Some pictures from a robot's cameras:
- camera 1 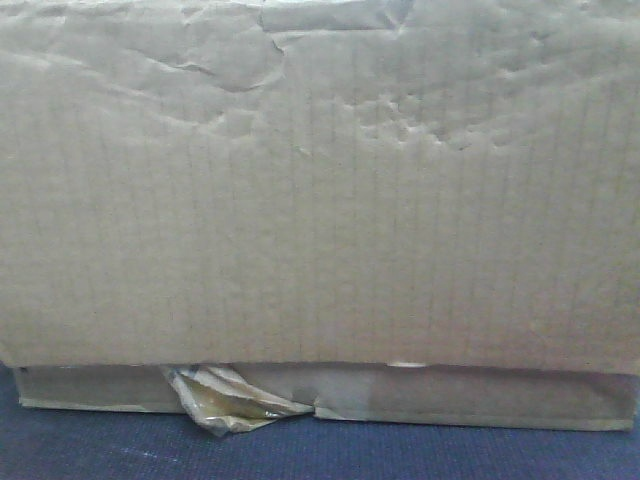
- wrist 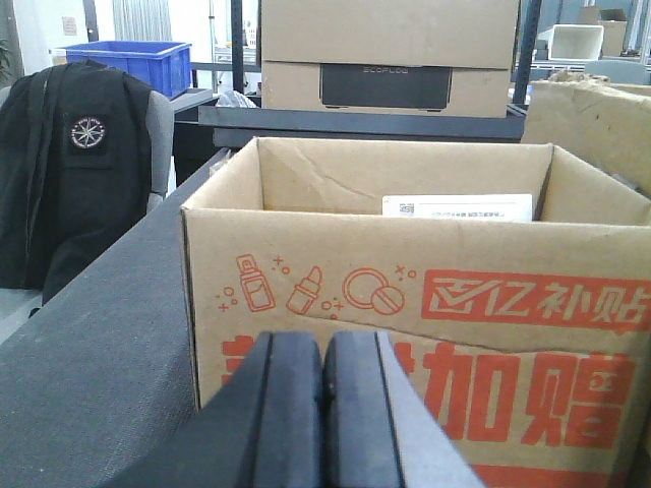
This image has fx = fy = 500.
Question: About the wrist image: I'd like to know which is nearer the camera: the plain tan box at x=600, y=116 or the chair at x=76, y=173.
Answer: the plain tan box

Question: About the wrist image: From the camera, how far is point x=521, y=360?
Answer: 21.2cm

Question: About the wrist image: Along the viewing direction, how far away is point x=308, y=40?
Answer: 90.1cm

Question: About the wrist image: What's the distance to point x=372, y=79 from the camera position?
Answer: 92.3cm

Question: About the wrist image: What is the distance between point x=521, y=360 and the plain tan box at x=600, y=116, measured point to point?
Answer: 17.7cm

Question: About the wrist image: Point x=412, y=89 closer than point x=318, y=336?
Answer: no

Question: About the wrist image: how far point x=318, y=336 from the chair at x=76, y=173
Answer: 100.3cm

